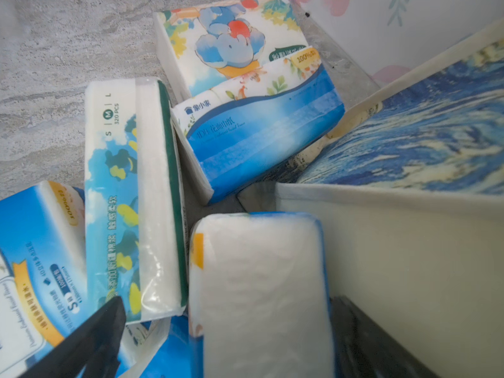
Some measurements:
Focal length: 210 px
Horizontally, the white-ended tissue pack at (260, 325) is offset from the gripper to the right.
The blue-and-white tissue pack at (258, 117) sits 12.1 centimeters from the gripper's fingertips.
